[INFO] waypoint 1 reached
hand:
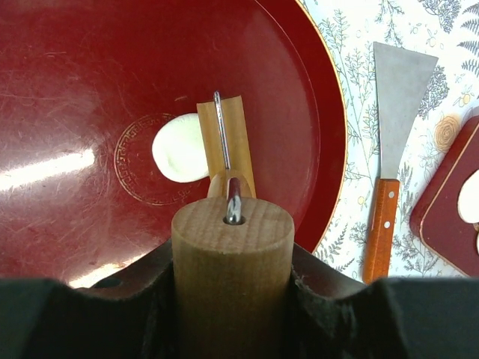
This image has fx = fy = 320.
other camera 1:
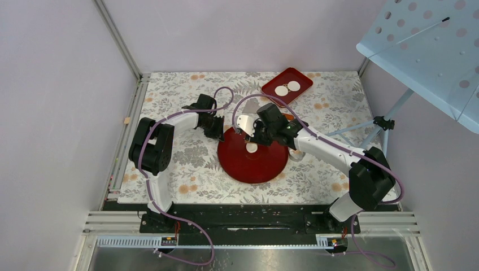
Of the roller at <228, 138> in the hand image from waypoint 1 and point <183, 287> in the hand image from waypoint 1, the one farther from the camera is the roller at <228, 138> in the hand image from waypoint 1.
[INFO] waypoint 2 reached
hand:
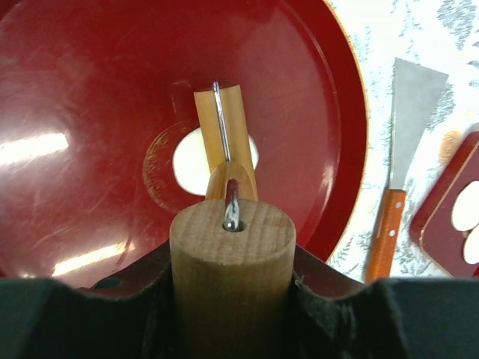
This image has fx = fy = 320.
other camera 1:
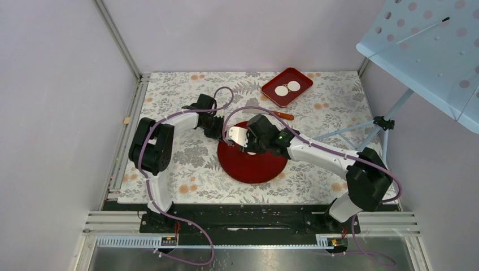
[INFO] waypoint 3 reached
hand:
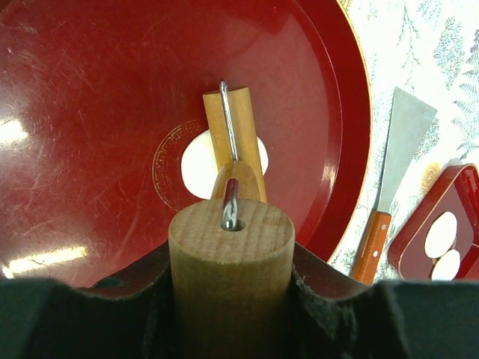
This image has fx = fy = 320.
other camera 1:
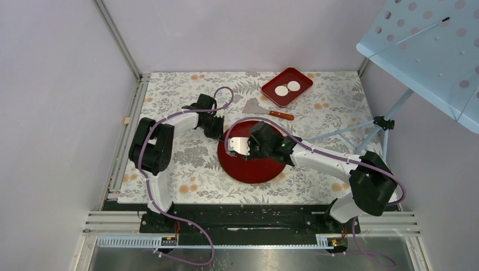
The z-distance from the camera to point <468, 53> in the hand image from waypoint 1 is 34.6 cm.
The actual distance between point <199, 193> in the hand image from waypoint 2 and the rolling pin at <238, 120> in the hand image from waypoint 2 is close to 7.2 cm.
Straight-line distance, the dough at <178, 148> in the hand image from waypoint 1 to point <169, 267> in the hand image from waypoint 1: 15.8 cm.
